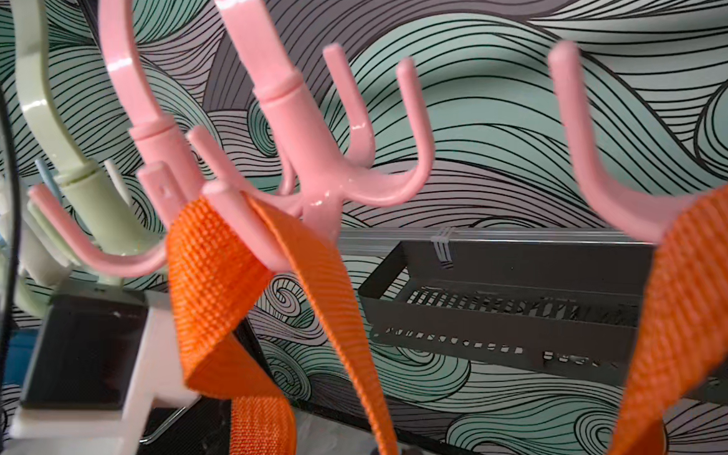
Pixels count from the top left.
- So how far away from us is the spot at pixel (702, 87) in this picture?
- 14.1 in
- Report the depth value at the spot at pixel (584, 252).
- 17.4 in
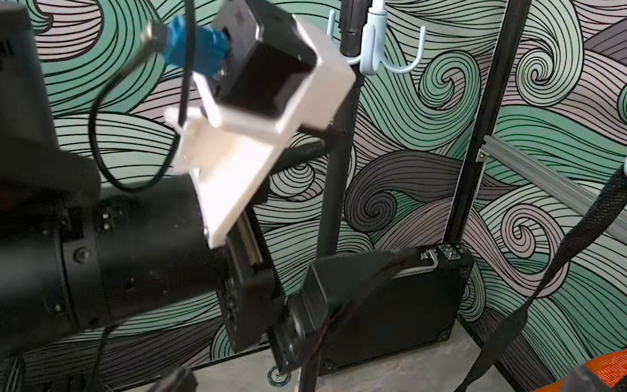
- So how far away from us is the spot at pixel (354, 350) in this picture?
- 30.4 in
- Report the depth value at the spot at pixel (92, 261).
- 7.2 in
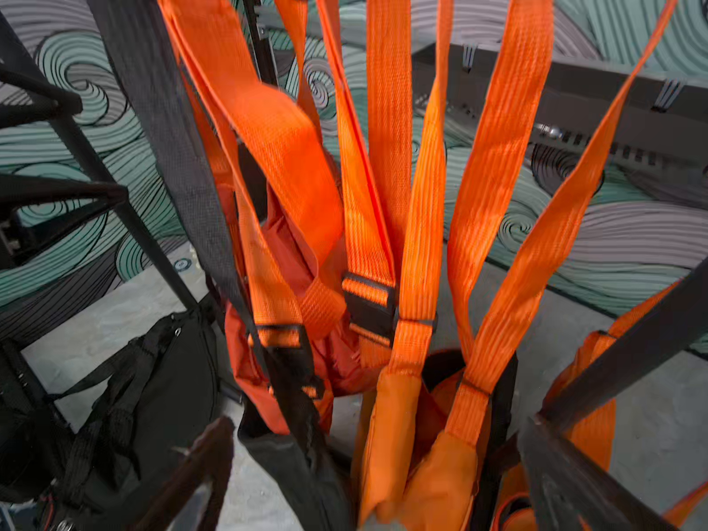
- So how far away from us is the orange bag at (433, 469) in this picture?
- 9.3 in
- Report the depth value at the spot at pixel (616, 349).
- 6.8 in
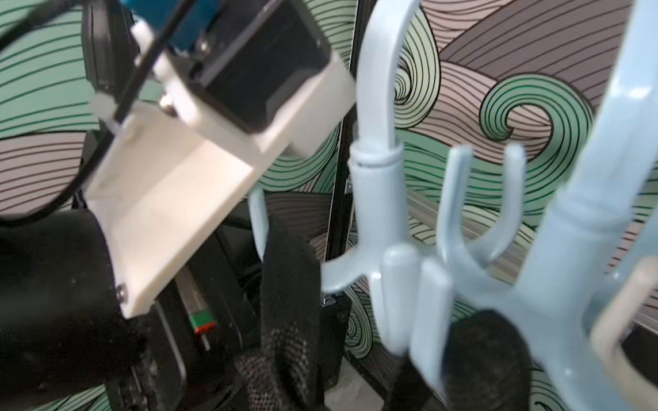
- So how far away from us is the spot at pixel (278, 406) in this picture?
- 3.4 in
- Report the depth value at the spot at pixel (277, 18).
- 3.3 in
